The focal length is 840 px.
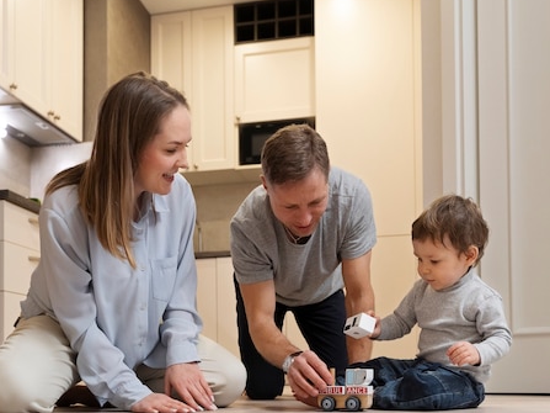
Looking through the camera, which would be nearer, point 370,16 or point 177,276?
point 177,276

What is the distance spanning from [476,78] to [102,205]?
1.61m

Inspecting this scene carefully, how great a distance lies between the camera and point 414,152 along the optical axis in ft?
16.1

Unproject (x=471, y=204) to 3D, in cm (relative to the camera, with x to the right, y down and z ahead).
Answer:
(51, -1, 219)

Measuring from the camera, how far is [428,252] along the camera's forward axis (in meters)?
2.15

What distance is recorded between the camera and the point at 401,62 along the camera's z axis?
499 centimetres

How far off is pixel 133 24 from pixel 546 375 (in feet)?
11.5

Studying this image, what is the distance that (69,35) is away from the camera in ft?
15.4

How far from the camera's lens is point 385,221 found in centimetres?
486

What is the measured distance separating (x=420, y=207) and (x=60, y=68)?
2.17 m

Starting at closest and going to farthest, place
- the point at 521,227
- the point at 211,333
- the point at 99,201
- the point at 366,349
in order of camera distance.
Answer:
the point at 99,201 → the point at 366,349 → the point at 521,227 → the point at 211,333

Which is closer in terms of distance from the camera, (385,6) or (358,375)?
(358,375)

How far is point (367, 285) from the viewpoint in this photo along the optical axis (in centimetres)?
229

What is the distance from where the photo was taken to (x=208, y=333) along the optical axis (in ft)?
15.9

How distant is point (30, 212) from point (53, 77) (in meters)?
1.07

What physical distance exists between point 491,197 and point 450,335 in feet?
2.93

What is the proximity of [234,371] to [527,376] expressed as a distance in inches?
47.3

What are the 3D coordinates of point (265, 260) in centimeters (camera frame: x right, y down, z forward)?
(-3, 15, 227)

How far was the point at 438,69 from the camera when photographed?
10.4 ft

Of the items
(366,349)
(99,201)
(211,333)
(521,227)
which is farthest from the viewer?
(211,333)

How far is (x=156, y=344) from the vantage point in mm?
2146

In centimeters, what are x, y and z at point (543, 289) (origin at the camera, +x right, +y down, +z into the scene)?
(90, 28, 285)

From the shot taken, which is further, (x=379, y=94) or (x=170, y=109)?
(x=379, y=94)
